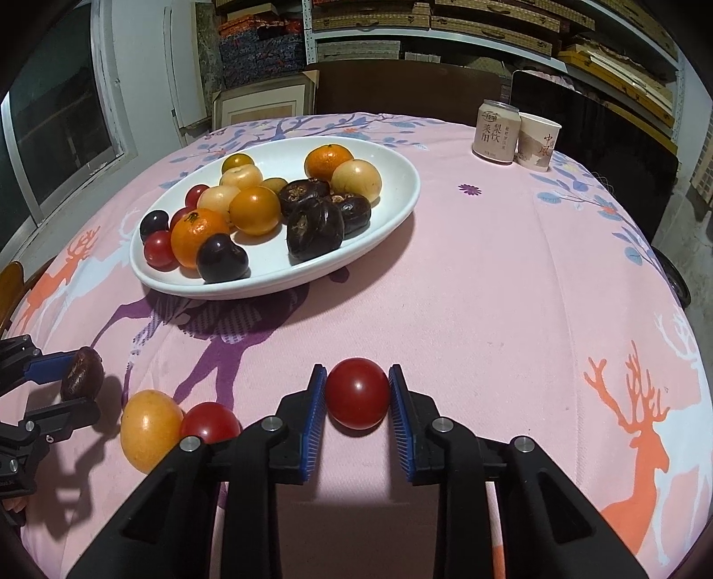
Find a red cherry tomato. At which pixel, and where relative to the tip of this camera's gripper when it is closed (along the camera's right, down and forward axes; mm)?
(356, 392), offset (-2, -1, -23)

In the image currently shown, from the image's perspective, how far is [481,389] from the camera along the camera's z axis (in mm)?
125

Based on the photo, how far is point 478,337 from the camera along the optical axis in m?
0.15

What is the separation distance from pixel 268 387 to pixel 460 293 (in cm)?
12.7

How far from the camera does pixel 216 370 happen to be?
13.7cm

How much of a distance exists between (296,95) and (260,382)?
137.2cm

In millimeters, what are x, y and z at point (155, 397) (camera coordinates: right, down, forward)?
(-96, 44, 98)

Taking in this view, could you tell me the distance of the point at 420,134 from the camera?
0.38m

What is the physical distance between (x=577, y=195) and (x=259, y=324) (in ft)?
1.36

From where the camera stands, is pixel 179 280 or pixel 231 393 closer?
pixel 231 393

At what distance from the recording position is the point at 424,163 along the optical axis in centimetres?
30.8

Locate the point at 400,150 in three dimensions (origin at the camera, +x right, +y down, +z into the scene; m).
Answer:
(0.059, -0.214, 0.337)

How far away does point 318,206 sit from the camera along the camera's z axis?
0.15m

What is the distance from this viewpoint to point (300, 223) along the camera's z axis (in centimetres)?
16.4

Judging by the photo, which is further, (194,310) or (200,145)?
(200,145)

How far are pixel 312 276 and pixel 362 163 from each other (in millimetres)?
117

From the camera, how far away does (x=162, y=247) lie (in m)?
0.16

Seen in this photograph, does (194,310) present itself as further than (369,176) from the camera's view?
No
